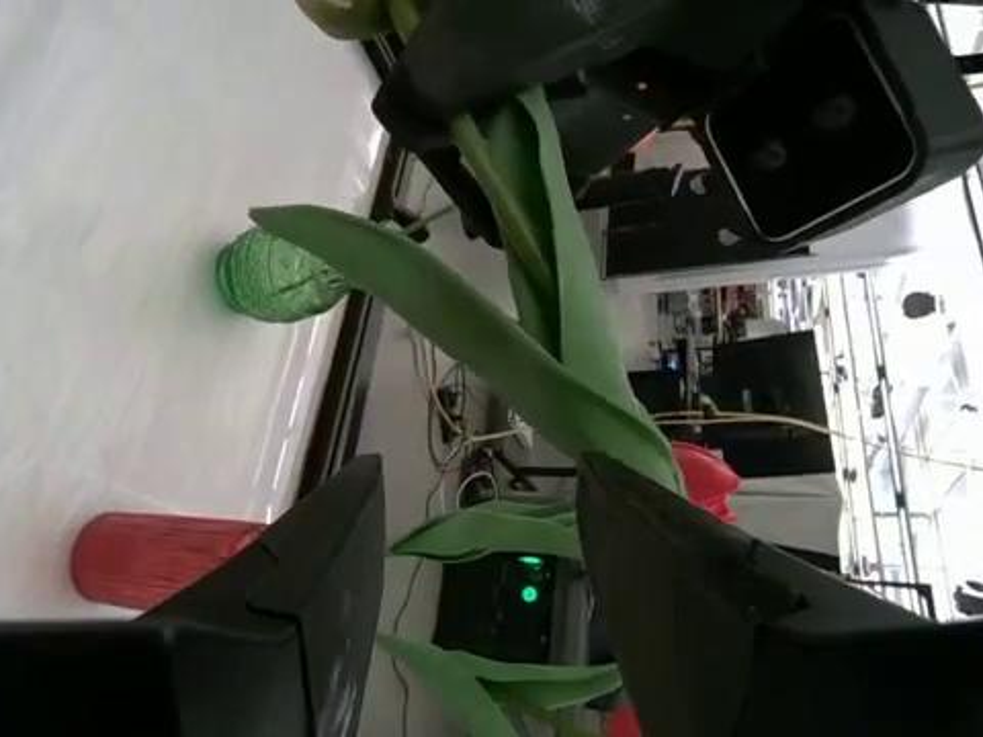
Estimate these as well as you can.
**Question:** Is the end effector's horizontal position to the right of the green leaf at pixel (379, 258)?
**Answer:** Yep

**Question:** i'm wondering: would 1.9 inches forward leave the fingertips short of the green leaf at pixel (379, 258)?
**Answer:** Nope

